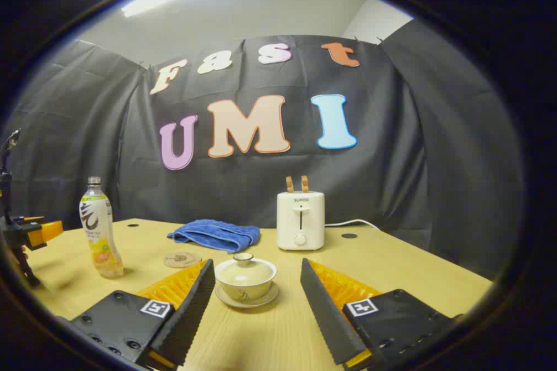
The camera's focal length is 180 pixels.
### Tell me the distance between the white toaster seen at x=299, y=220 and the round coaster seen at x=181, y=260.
33.4 centimeters

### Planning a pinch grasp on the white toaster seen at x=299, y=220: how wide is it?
13.3 centimeters

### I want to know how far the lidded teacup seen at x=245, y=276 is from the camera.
21.9 centimeters

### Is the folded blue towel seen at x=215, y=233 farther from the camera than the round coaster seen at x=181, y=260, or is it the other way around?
the folded blue towel

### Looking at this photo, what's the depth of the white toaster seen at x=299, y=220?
46.8 centimeters

